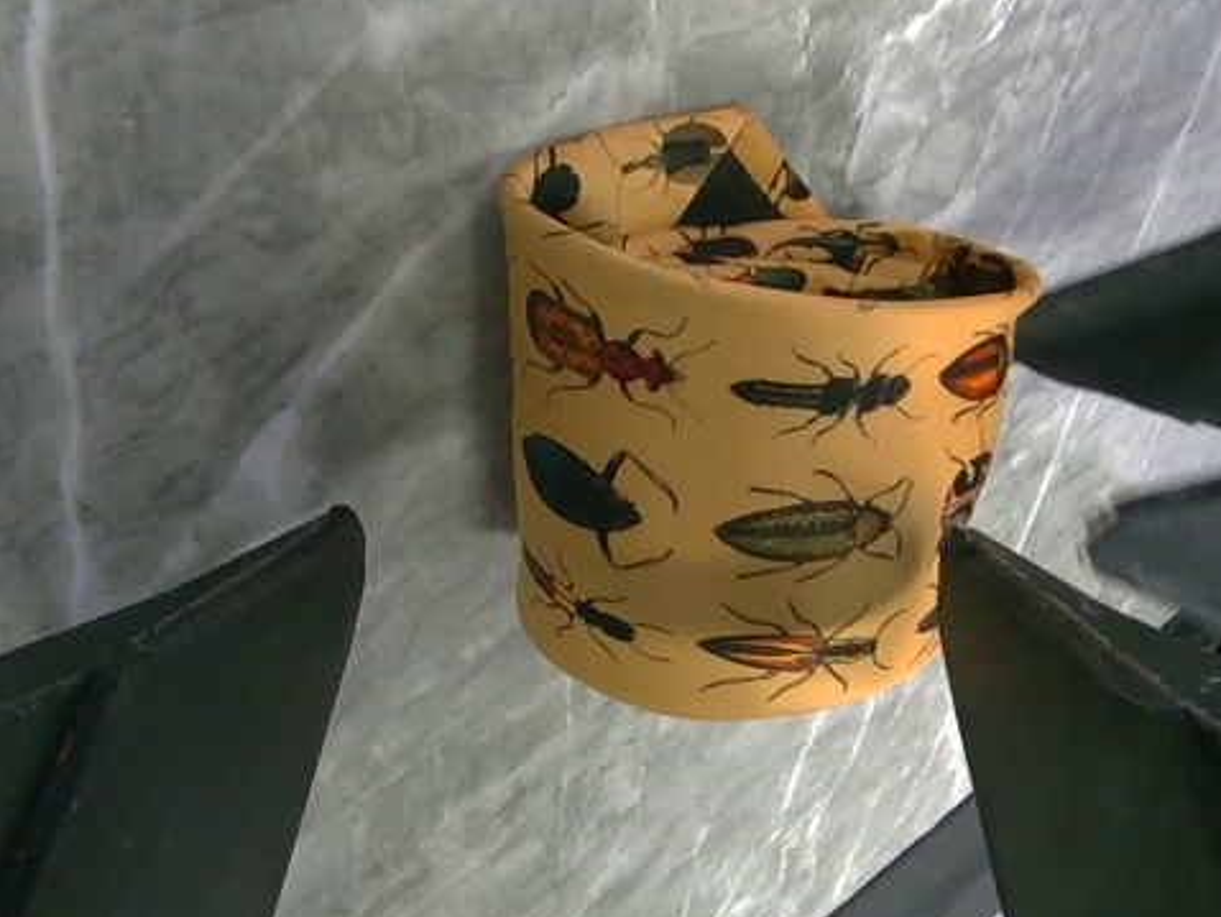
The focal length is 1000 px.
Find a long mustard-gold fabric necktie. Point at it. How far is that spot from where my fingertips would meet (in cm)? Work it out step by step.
Where the fingertips would meet: pixel (646, 544), depth ≈ 14.9 cm
Long mustard-gold fabric necktie: pixel (759, 379), depth ≈ 13.1 cm
Ahead = object depth - fingertip depth = 13.1 - 14.9 = -1.8 cm
Right of the fingertips ≈ 1.5 cm
Down from the fingertips ≈ -2.4 cm
Straight-line distance = √(ahead² + right² + down²) = √((-1.8)² + 1.5² + (-2.4)²) = 3.4 cm
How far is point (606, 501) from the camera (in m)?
0.142
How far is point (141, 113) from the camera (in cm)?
12.3
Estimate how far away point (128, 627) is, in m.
0.099
